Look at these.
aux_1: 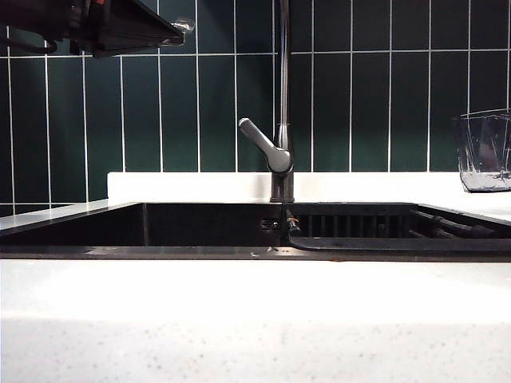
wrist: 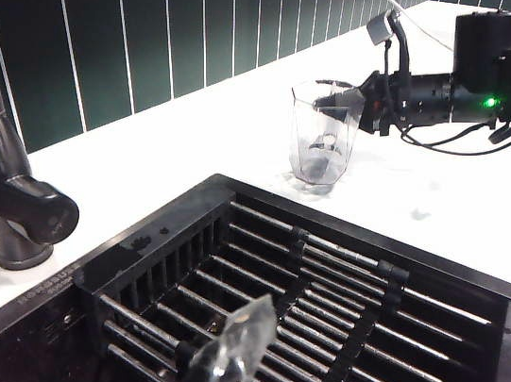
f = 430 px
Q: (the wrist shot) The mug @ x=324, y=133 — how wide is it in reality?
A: about 7.1 cm
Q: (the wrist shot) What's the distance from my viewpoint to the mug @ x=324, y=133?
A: about 46.5 cm
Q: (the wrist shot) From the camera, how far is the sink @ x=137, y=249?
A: about 41.4 cm
